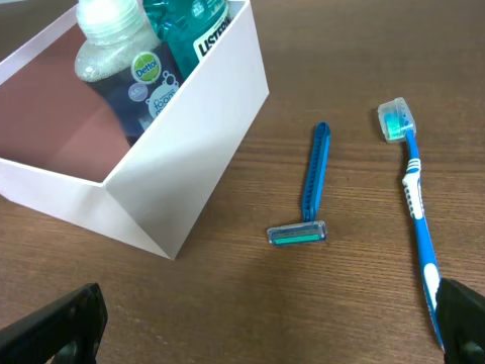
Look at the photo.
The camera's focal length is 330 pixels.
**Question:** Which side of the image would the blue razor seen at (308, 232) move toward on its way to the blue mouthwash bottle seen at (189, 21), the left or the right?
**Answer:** left

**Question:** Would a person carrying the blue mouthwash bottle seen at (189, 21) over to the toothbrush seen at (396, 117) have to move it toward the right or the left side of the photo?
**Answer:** right

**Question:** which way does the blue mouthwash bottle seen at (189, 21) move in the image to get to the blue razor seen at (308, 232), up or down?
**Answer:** down

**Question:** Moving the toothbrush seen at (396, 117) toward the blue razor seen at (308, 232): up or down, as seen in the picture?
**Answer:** down

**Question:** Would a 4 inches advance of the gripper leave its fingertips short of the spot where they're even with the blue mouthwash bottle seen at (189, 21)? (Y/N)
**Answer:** Y.

